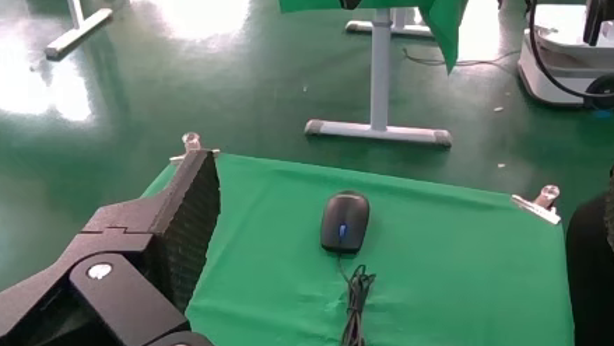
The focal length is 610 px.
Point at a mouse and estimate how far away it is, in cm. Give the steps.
Pixel: (346, 220)
Edges: (322, 220), (366, 225)
Size in the image = √((366 − 322)² + (225 − 220)²) = 44 px
True size ≈ 6.0 cm
Depth = focal length × true size ÷ size in the image = 610 × 6.0 ÷ 44 = 83.2 cm
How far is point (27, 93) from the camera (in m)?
2.775
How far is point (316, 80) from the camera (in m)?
2.966
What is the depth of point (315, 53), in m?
3.195
